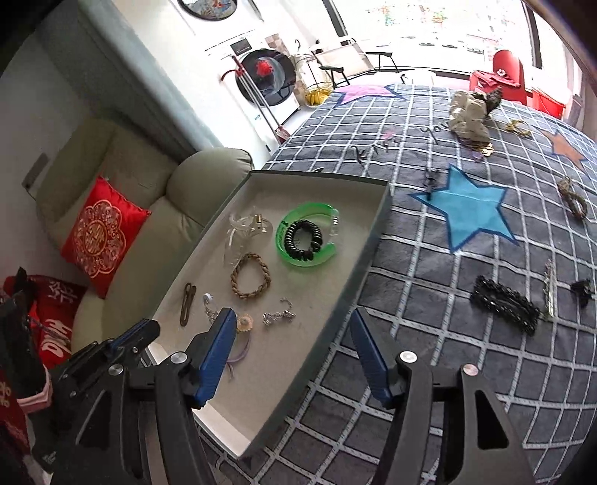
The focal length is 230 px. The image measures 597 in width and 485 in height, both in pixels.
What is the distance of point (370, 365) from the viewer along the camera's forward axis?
0.080 meters

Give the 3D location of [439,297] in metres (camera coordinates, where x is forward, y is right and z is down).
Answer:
(0.169, 0.129, 0.037)

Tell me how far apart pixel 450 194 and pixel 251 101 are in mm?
1594

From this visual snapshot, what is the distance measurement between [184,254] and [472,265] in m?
0.595

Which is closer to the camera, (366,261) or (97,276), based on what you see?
(366,261)

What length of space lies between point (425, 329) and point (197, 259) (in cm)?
28.2

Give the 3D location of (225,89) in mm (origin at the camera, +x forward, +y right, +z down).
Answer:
(928, -344, -859)

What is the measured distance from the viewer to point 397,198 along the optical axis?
239 mm

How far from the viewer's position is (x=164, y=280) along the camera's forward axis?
21.51 inches

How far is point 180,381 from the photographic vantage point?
64 mm

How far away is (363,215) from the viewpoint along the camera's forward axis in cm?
24.2

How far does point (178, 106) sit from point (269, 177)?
2.444 feet

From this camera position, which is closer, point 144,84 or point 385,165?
point 385,165

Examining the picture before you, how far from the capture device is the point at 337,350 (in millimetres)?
184

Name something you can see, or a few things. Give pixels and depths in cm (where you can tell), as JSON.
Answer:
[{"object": "thin silver pin", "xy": [549, 285]}, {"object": "dark clip", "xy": [430, 181], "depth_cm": 23.2}, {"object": "patterned hair band", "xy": [573, 197]}, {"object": "small black clip", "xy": [582, 289]}, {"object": "black beaded barrette", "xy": [505, 304]}]

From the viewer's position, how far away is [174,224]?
58.4cm

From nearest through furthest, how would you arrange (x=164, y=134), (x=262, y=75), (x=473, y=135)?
1. (x=473, y=135)
2. (x=164, y=134)
3. (x=262, y=75)

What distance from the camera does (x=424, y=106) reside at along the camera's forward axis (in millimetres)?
322
